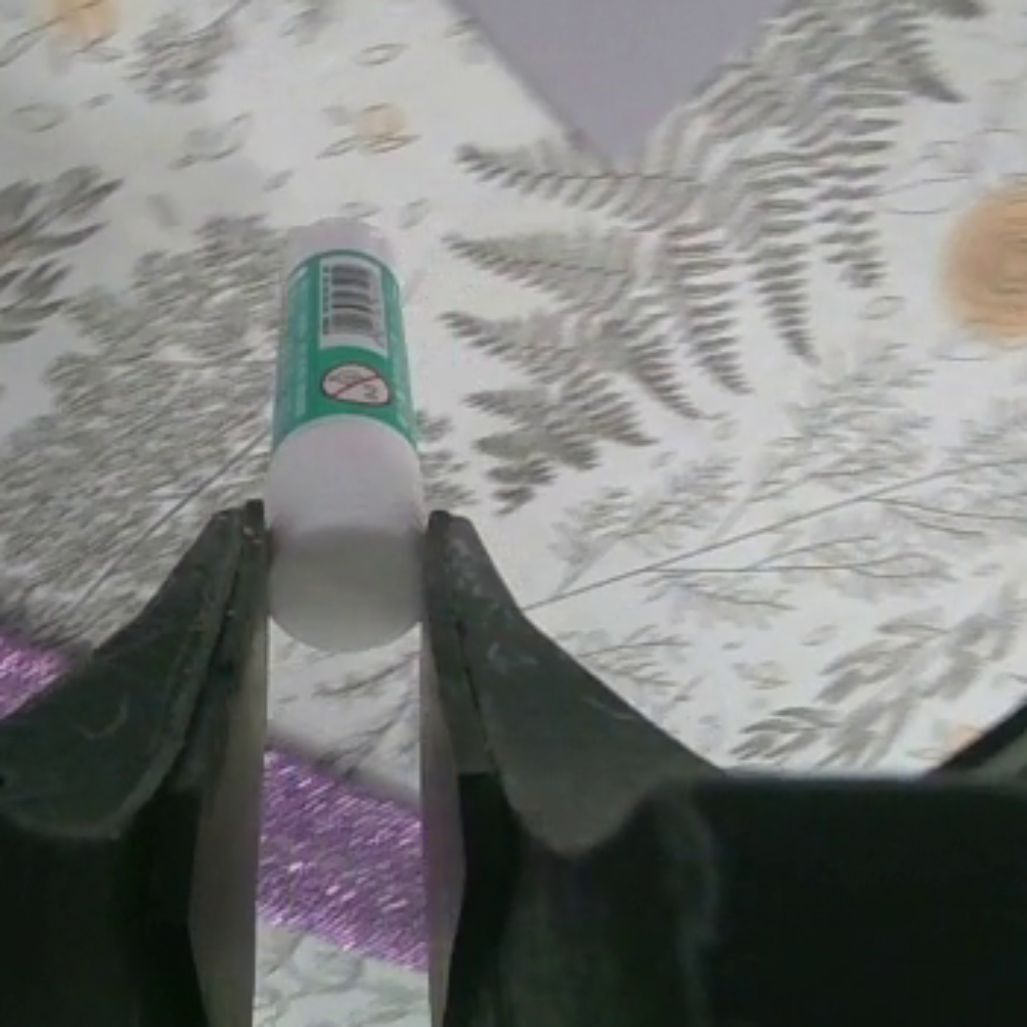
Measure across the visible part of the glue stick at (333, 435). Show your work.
Actual span ≈ 1.7 cm
Endpoints: (274, 435), (415, 435)
Span in the image = 415 - 274 = 141 px
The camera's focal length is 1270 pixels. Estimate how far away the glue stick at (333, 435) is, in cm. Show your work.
Distance = focal length * actual span / span in the image = 1270 * 1.7 / 141 = 15.3 cm
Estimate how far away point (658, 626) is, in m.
0.323
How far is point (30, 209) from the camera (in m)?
0.266
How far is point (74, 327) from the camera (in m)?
0.276
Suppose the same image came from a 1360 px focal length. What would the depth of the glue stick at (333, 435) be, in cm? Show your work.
Distance = focal length * actual span / span in the image = 1360 * 1.7 / 141 = 16.4 cm
